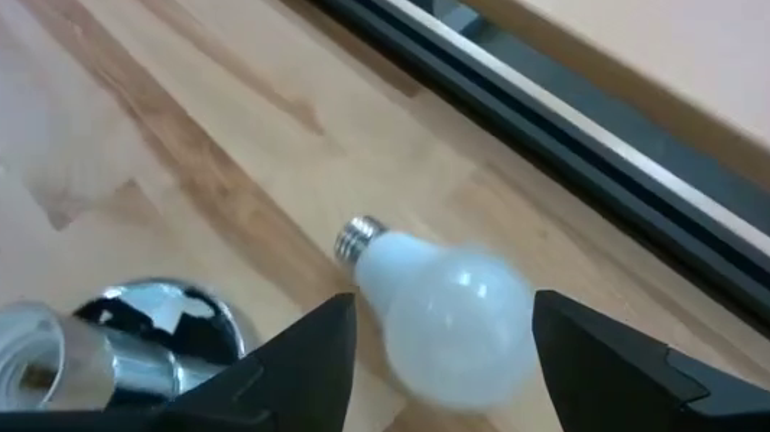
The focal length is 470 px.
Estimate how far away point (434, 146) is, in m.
0.247
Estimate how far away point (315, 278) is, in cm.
22.2
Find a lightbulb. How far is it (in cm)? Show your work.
Location: (448, 296)
Endpoints: (409, 388), (452, 248)
Span in the image = sqrt((452 - 409)^2 + (388 - 248)^2) = 146 px
Physical span ≈ 5.4 cm
Distance = focal length * physical span / span in the image = 470 * 5.4 / 146 = 17.4 cm
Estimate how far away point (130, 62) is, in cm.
29.4
